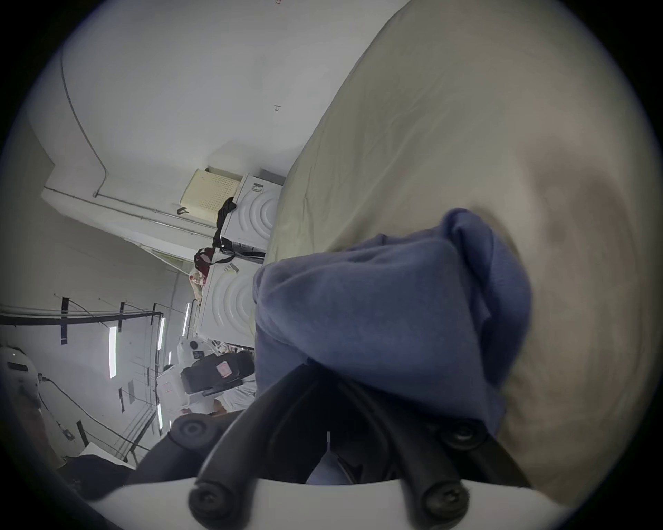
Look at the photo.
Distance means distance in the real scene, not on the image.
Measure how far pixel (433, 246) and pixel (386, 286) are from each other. roughly 2.4 centimetres
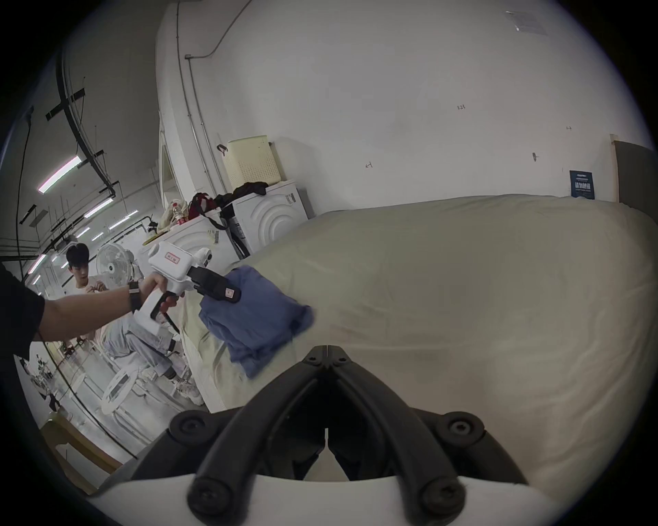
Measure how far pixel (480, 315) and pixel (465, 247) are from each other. roughly 22.6 centimetres
